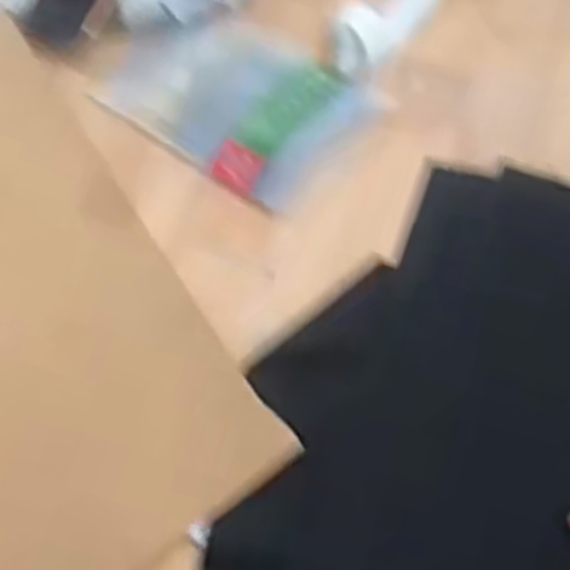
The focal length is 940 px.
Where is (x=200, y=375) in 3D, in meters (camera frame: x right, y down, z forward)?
(-0.047, 0.050, 0.532)

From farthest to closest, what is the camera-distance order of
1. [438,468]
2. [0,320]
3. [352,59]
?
[352,59] > [0,320] > [438,468]

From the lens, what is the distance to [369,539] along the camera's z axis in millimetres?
488

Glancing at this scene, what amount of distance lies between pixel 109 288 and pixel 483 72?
290 millimetres

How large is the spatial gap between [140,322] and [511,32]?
1.077 ft

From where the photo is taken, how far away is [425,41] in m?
0.651

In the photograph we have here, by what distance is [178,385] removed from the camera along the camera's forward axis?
52.9 centimetres

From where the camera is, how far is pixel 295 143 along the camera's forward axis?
595 millimetres

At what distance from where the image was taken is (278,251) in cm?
57.7

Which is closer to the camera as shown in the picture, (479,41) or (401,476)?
(401,476)

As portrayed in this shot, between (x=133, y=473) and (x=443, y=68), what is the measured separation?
0.339 meters

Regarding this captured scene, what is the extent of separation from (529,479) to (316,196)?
8.57 inches

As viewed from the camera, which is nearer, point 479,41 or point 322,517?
point 322,517

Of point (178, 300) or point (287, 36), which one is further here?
point (287, 36)

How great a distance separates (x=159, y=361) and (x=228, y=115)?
0.182 m

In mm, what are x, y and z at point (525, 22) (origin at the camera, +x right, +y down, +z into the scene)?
(170, -185, 649)

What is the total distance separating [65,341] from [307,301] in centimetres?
14.1

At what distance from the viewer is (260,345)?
0.545m

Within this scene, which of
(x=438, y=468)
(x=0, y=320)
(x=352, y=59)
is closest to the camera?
(x=438, y=468)

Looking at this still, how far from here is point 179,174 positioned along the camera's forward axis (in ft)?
1.992

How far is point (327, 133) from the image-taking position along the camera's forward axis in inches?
23.21

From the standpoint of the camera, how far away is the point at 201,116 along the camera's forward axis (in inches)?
24.49

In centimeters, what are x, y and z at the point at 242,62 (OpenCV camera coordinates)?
(-3.0, -15.7, 65.0)
